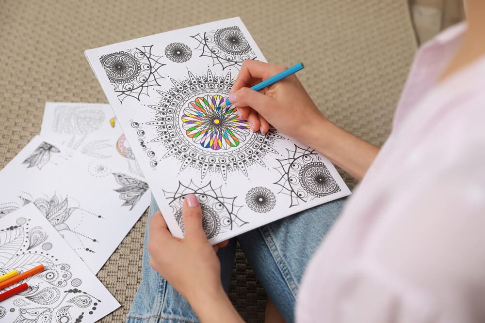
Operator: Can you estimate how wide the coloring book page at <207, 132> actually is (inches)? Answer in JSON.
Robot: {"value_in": 8.1}
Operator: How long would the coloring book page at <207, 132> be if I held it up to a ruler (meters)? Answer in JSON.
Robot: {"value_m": 0.290}
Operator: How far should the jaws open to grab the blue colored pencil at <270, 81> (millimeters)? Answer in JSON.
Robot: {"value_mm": 8}
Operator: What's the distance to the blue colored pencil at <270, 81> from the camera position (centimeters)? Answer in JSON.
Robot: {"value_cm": 78.2}
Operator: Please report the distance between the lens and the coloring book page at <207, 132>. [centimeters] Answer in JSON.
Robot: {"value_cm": 78.5}
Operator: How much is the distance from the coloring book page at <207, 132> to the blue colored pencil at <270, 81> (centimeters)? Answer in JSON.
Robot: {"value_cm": 10.0}
